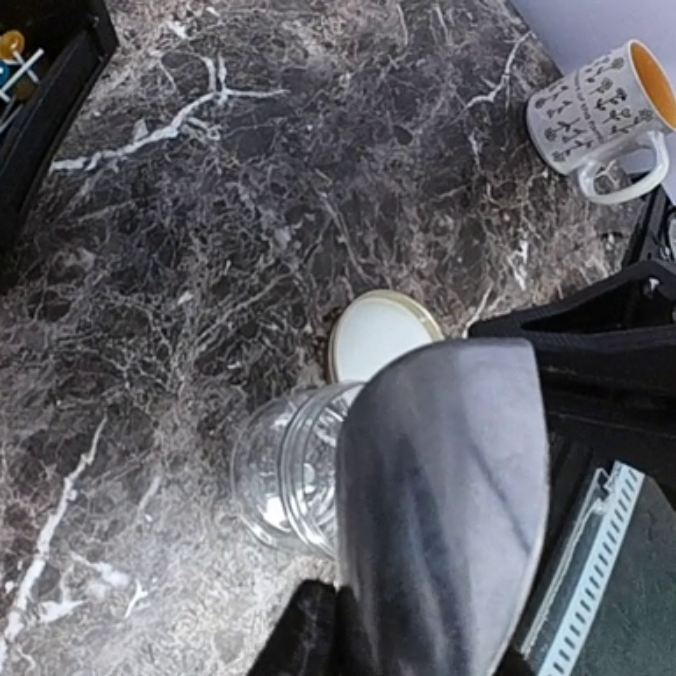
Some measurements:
After rotating the photo 90 degrees counterclockwise, is the jar higher or lower than the lid? -> Lower.
In a sideways sweep starting at the far left edge of the camera view, does the gripper line up with the jar before or after its current spot? -> Before.
